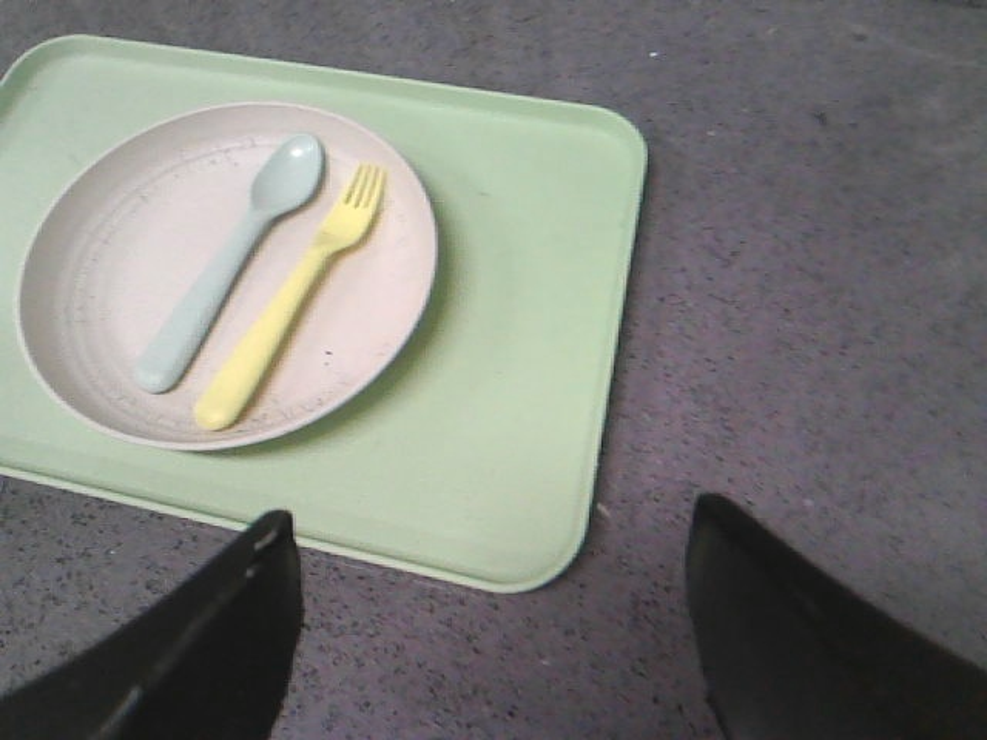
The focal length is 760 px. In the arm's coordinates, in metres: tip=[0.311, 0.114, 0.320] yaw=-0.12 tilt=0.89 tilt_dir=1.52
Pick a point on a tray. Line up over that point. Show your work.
Tray: at (454, 474)
Where the gripper would land: (553, 705)
Offset right in the picture ≈ -0.038 m
Offset up in the picture ≈ 0.092 m
Picture right, in the arm's axes = (cos(yaw), sin(yaw)) = (cos(-0.12), sin(-0.12)) = (0.993, -0.120)
Picture up, in the arm's axes = (-sin(yaw), cos(yaw)) = (0.120, 0.993)
Move = offset right * picture right + offset up * picture up = -0.038 * (0.993, -0.120) + 0.092 * (0.120, 0.993) = (-0.027, 0.096) m
Target = tip + move = (0.311, 0.114) + (-0.027, 0.096) = (0.284, 0.210) m
Distance to move = sqrt((-0.027)^2 + 0.096^2) = 0.100 m
Lined up already (within 0.02 m)? 0.100 >= 0.02, so no
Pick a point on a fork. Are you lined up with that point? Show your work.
Fork: at (221, 404)
Where the gripper would land: (553, 705)
Offset right in the picture ≈ -0.143 m
Offset up in the picture ≈ 0.124 m
Picture right, in the arm's axes = (cos(yaw), sin(yaw)) = (cos(-0.12), sin(-0.12)) = (0.993, -0.120)
Picture up, in the arm's axes = (-sin(yaw), cos(yaw)) = (0.120, 0.993)
Move = offset right * picture right + offset up * picture up = -0.143 * (0.993, -0.120) + 0.124 * (0.120, 0.993) = (-0.127, 0.140) m
Target = tip + move = (0.311, 0.114) + (-0.127, 0.140) = (0.184, 0.254) m
Distance to move = sqrt((-0.127)^2 + 0.140^2) = 0.189 m
Lined up (within 0.02 m)? 0.189 >= 0.02, so no
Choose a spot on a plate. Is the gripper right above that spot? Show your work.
Plate: at (121, 245)
Where the gripper would land: (553, 705)
Offset right in the picture ≈ -0.210 m
Offset up in the picture ≈ 0.217 m
Picture right, in the arm's axes = (cos(yaw), sin(yaw)) = (cos(-0.12), sin(-0.12)) = (0.993, -0.120)
Picture up, in the arm's axes = (-sin(yaw), cos(yaw)) = (0.120, 0.993)
Move = offset right * picture right + offset up * picture up = -0.210 * (0.993, -0.120) + 0.217 * (0.120, 0.993) = (-0.182, 0.241) m
Target = tip + move = (0.311, 0.114) + (-0.182, 0.241) = (0.129, 0.355) m
Distance to move = sqrt((-0.182)^2 + 0.241^2) = 0.302 m
Lined up (within 0.02 m)? 0.302 >= 0.02, so no
